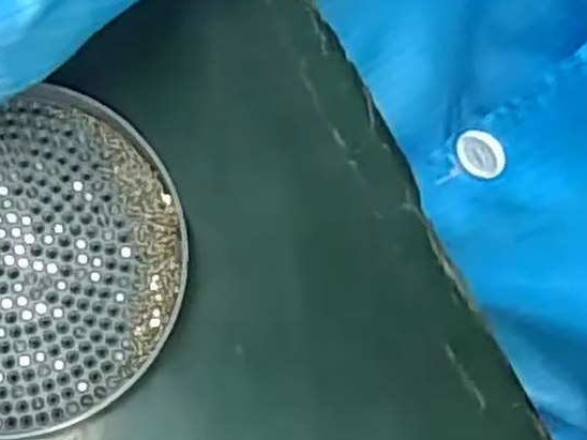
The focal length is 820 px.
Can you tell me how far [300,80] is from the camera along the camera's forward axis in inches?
11.43

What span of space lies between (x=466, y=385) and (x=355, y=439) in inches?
1.66

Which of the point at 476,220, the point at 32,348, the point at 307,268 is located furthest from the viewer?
the point at 476,220

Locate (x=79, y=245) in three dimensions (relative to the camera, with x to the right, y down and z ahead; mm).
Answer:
(-69, 8, 258)

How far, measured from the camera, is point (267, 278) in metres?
0.273

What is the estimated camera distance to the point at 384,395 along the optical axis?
0.271m

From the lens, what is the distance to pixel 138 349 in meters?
0.251

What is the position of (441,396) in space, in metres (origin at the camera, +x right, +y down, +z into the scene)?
(0.048, 0.058, 0.275)

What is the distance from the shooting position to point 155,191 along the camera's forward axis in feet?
0.862

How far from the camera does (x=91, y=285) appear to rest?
0.255 m

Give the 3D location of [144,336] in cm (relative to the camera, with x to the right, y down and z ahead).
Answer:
(-4.7, 3.7, 25.1)

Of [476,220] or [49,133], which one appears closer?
[49,133]

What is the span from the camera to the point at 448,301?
283 millimetres

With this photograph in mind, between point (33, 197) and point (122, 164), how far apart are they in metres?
0.031

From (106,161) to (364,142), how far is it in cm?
8.9

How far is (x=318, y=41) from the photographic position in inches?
11.77

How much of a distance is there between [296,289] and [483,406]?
2.83 inches

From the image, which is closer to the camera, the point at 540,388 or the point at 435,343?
the point at 435,343

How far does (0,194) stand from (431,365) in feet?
0.500

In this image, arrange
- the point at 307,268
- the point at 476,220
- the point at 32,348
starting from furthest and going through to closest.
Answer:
the point at 476,220 → the point at 307,268 → the point at 32,348

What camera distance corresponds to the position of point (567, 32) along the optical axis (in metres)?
0.266

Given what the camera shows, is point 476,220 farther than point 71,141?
Yes

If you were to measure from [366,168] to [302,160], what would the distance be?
0.022m
